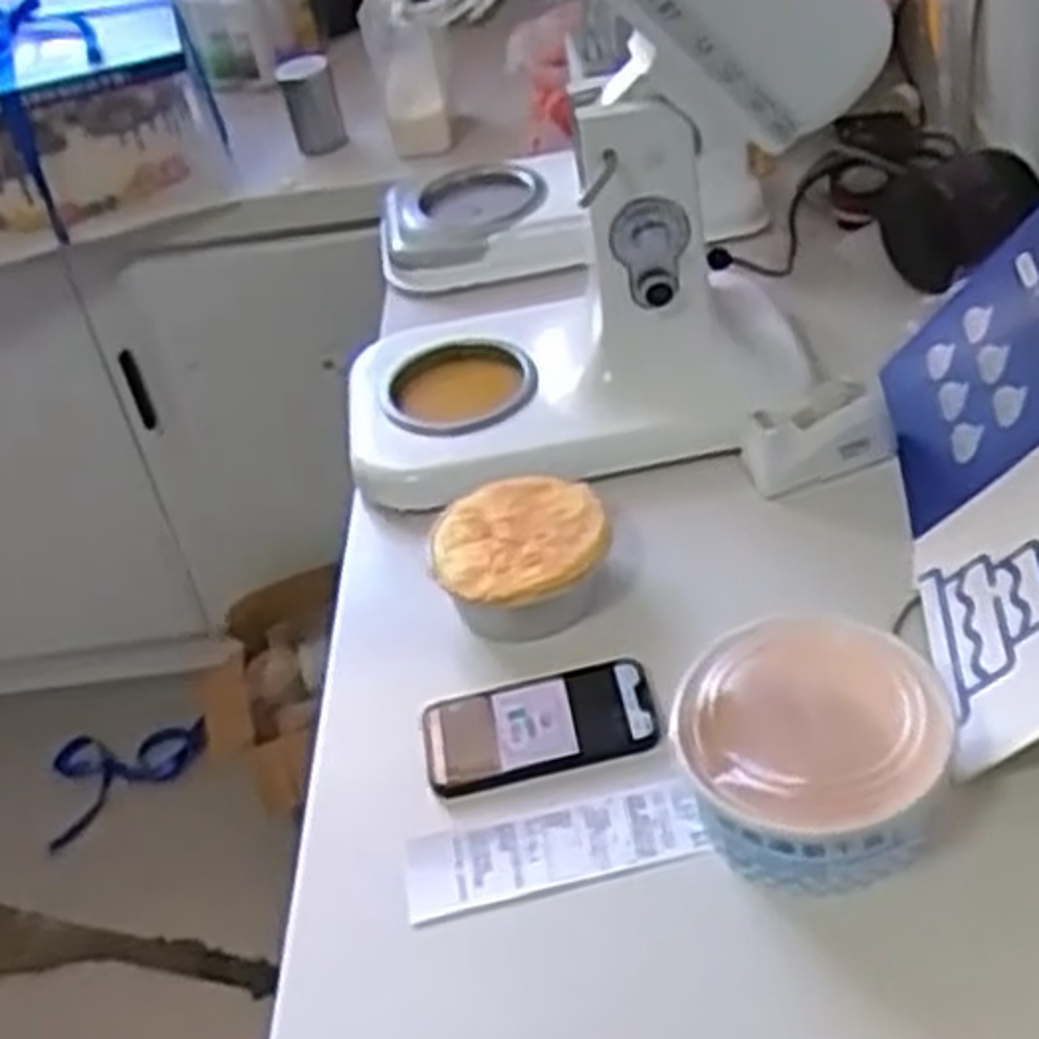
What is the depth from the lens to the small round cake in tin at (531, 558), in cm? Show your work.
Edge pixels: (429, 556), (608, 556)
Actual span across the line of sight ~ 13.1 cm
Apparent span = 608 - 429 = 179 px
Focal length ~ 1340 px
Distance = focal length * actual span / apparent span = 1340 * 13.1 / 179 = 98.1 cm
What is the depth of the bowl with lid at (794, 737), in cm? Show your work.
Edge pixels: (670, 739), (955, 739)
Actual span across the line of sight ~ 16.7 cm
Apparent span = 955 - 670 = 285 px
Distance = focal length * actual span / apparent span = 1340 * 16.7 / 285 = 78.5 cm
